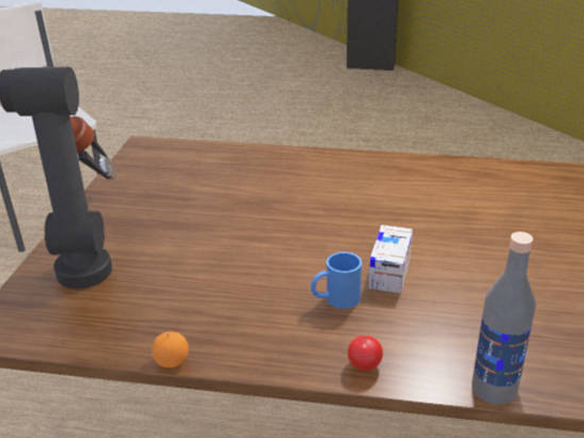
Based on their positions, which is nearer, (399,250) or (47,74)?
(47,74)

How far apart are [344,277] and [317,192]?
0.457 meters

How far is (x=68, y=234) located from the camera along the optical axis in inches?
54.48

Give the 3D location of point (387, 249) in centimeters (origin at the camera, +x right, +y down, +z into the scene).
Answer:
(18.9, 6.0, 139.4)

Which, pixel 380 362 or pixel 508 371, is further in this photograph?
pixel 380 362

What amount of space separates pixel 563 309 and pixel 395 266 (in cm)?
33.0

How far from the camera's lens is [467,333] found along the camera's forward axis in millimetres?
1284

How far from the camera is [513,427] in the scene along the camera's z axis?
205.8cm

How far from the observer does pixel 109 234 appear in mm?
1604

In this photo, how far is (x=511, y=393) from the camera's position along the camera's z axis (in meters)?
1.129

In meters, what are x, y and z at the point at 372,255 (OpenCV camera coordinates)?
(0.158, 0.072, 1.377)

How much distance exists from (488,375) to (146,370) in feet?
1.897

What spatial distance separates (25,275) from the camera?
4.858 ft

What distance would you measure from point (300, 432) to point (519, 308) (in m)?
1.193

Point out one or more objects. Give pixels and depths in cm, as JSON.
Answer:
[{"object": "mug", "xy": [341, 282], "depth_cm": 132.4}, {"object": "box", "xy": [390, 259], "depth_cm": 136.6}, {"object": "bottle", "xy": [505, 328], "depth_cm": 105.3}]

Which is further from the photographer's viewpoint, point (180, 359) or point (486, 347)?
point (180, 359)

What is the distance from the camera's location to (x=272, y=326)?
1319 millimetres

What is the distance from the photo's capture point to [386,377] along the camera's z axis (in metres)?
1.196
